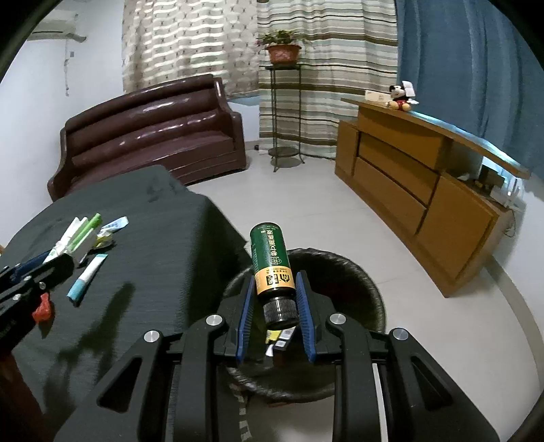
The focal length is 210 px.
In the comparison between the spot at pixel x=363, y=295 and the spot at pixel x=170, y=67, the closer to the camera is the spot at pixel x=363, y=295.
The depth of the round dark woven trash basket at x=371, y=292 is twenty-six centimetres.
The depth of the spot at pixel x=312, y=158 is two hundred one centimetres.
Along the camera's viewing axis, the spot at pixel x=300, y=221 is one hundred twenty-two centimetres out.
